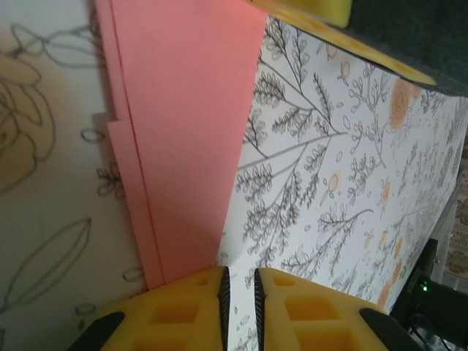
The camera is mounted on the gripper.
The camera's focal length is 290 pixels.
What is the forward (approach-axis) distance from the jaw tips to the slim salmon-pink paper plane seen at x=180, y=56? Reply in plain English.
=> Roughly 0.5 centimeters.
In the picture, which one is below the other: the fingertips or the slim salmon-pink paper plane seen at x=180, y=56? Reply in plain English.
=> In the picture, the fingertips are below the slim salmon-pink paper plane seen at x=180, y=56.
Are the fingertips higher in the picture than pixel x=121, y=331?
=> Yes.
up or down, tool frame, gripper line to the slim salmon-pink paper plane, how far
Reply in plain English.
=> 6.8 centimeters up relative to the gripper axis.
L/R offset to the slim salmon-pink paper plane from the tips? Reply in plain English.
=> Close to 1.5 centimeters to the left.
